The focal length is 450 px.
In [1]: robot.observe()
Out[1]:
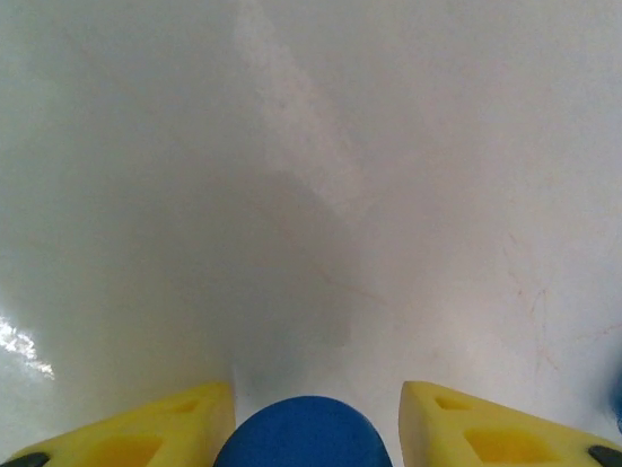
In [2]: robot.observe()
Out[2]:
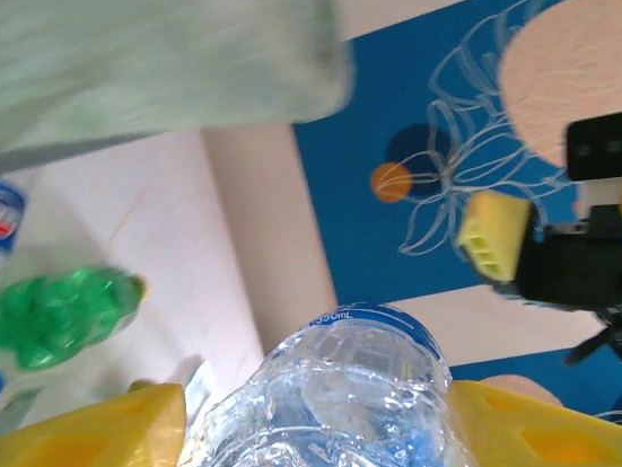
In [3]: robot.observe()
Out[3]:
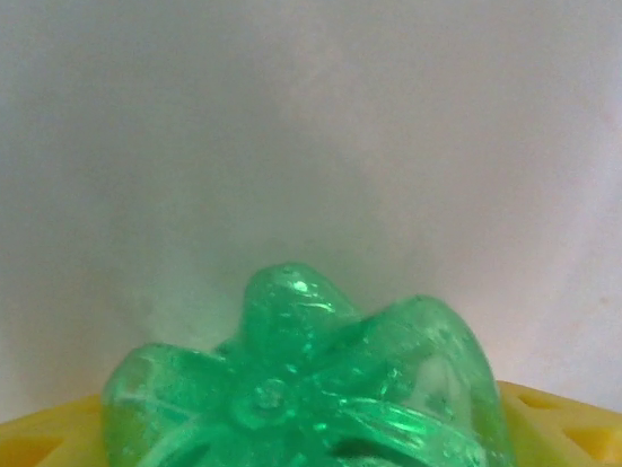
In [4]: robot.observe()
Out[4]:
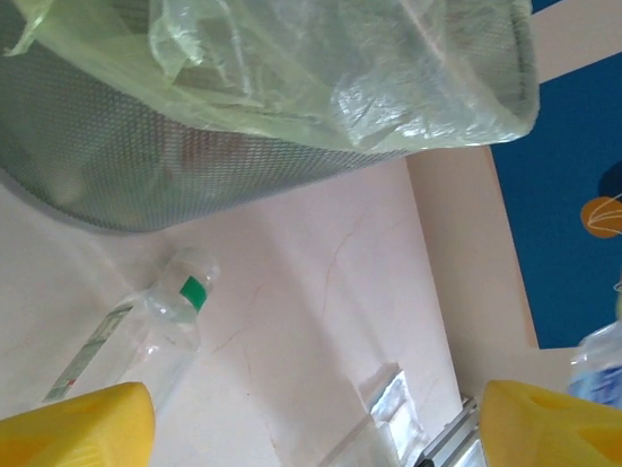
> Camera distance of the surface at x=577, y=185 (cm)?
67.7
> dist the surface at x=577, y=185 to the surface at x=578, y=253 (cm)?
10.4
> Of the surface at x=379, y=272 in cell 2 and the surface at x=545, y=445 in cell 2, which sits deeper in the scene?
surface at x=379, y=272 in cell 2
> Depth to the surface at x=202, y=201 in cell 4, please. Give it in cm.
26.2
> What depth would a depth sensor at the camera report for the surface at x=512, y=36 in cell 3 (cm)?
8.6
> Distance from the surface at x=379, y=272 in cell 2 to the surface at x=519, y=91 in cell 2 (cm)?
33.7
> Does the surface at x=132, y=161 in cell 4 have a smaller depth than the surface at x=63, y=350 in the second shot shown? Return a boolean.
True
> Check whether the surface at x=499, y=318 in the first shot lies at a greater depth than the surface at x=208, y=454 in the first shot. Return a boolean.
True
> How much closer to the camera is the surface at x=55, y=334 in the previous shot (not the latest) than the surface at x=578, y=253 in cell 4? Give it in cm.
59.6
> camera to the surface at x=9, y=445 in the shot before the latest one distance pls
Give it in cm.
6.9
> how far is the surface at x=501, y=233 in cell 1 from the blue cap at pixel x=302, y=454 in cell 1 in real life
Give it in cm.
6.7
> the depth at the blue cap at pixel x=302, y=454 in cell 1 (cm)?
6.7
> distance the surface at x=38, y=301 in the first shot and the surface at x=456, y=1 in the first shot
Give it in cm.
8.9
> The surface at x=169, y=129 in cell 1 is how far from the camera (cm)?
7.1
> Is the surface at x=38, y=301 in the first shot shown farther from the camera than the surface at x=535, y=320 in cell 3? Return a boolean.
False
